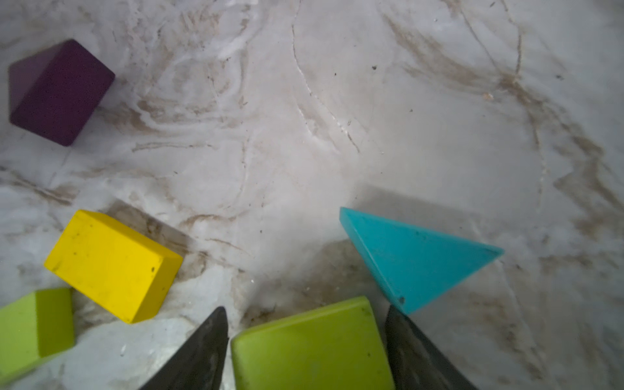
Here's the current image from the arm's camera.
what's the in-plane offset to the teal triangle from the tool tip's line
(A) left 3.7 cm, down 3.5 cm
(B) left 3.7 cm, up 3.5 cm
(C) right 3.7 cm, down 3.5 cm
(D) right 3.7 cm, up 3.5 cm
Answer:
(D) right 3.7 cm, up 3.5 cm
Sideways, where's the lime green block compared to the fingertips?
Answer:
right 0.1 cm
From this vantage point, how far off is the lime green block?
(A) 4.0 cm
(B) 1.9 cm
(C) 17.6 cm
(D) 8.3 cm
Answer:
(D) 8.3 cm
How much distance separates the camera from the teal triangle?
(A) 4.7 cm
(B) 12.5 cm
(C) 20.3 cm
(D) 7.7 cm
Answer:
(D) 7.7 cm
